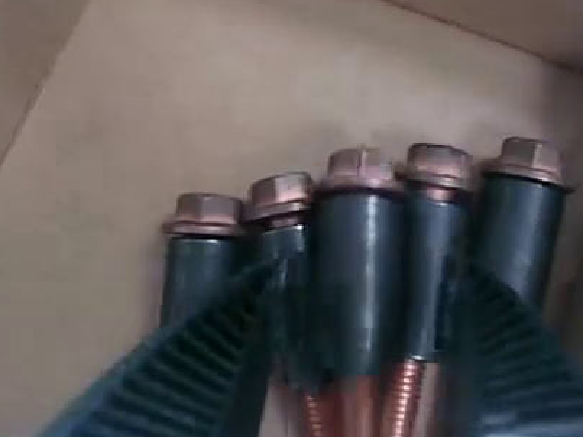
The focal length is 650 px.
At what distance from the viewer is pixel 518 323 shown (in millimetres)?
110

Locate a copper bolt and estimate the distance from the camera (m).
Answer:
(362,168), 0.146 m

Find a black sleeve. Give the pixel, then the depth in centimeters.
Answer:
(518, 232), 14.7 centimeters

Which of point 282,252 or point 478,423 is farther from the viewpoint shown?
point 282,252

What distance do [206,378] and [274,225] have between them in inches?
2.30

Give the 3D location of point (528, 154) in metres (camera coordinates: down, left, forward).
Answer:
(-0.015, -0.055, 0.147)

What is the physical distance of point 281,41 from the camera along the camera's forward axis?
173mm

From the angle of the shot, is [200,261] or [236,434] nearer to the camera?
[236,434]

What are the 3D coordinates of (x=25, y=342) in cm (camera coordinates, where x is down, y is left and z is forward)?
(3.1, 6.7, 17.7)

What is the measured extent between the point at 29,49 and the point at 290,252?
0.084 meters

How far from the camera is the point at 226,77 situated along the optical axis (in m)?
0.174

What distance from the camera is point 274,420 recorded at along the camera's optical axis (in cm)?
16.8

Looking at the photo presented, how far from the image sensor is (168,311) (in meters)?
0.157

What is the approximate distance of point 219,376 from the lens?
102 millimetres

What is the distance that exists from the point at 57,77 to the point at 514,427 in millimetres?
147

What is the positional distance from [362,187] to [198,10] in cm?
7.2

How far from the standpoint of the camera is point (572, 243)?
15.9cm

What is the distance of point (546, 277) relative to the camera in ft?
0.491
